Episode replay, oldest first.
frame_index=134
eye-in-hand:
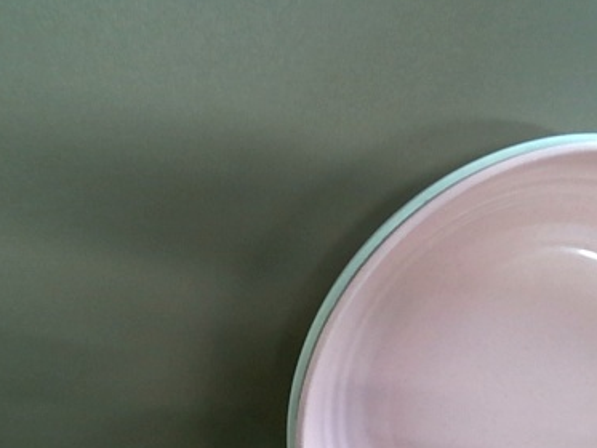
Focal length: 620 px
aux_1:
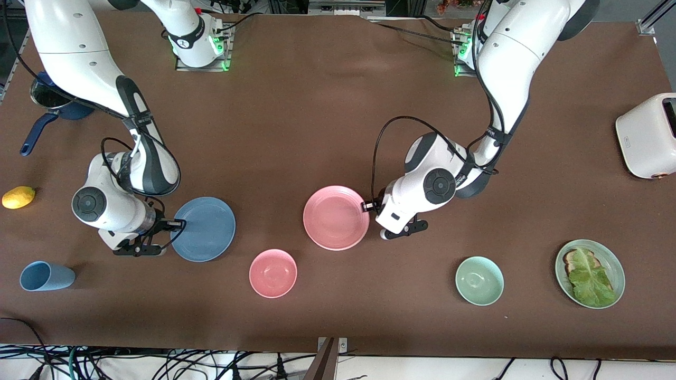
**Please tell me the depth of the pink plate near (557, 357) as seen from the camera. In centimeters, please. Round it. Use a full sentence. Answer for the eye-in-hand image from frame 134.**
The pink plate near (557, 357) sits 24 cm from the camera.

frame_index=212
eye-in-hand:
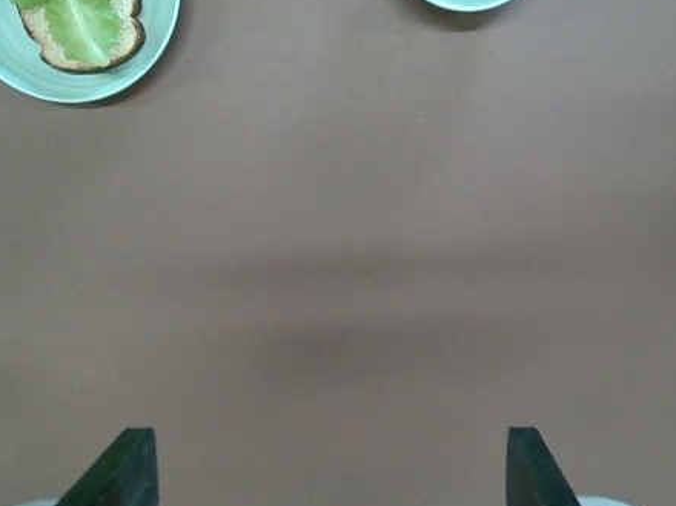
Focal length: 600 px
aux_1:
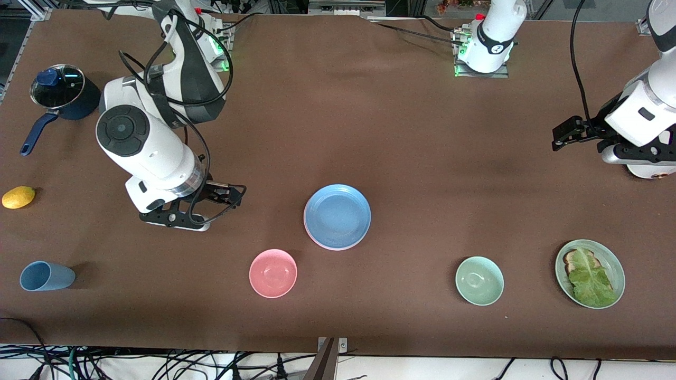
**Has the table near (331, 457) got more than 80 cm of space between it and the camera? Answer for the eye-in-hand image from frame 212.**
no

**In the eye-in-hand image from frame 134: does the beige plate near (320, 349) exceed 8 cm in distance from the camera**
yes

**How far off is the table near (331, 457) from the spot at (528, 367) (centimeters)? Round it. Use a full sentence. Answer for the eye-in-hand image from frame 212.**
A straight line from the spot at (528, 367) to the table near (331, 457) would be 21 cm long.

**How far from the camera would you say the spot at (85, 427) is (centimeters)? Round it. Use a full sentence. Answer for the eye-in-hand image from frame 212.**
The camera sees the spot at (85, 427) at a depth of 61 cm.

